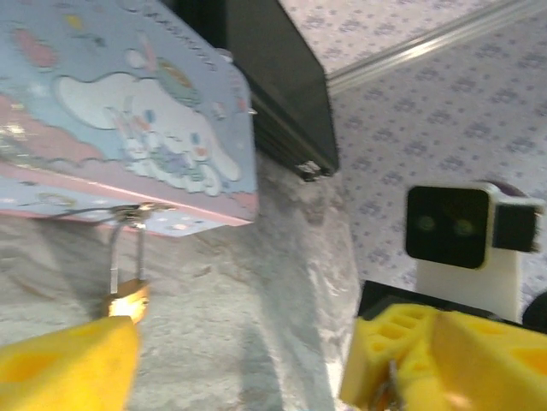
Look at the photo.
Question: Distance of pixel column 92, row 194 from the lens?
A. 15.0 cm
B. 9.1 cm
C. 24.8 cm
D. 5.5 cm
Answer: A. 15.0 cm

Question: Is pixel column 406, row 312 nearer the camera than pixel column 142, row 335 is?
A. Yes
B. No
Answer: A. Yes

Question: please estimate depth for pixel column 266, row 262
A. 56.5 cm
B. 39.3 cm
Answer: B. 39.3 cm

Question: Find how much deeper pixel column 299, row 251 is than the padlock at pixel column 129, row 300 in this image.
A. 14.6 cm
B. 27.4 cm
C. 97.2 cm
D. 51.6 cm
Answer: B. 27.4 cm

Question: How far back from the lens is pixel column 414, row 301?
A. 24.3 cm
B. 35.0 cm
C. 16.9 cm
D. 50.4 cm
Answer: C. 16.9 cm

Question: Let me know the depth of pixel column 298, row 317.
A. 82.8 cm
B. 158.4 cm
C. 43.2 cm
Answer: C. 43.2 cm

Question: Let me check the distance from pixel column 298, row 317 to the padlock at pixel column 129, row 300.
A. 13.5 cm
B. 27.1 cm
C. 54.4 cm
D. 6.7 cm
Answer: B. 27.1 cm

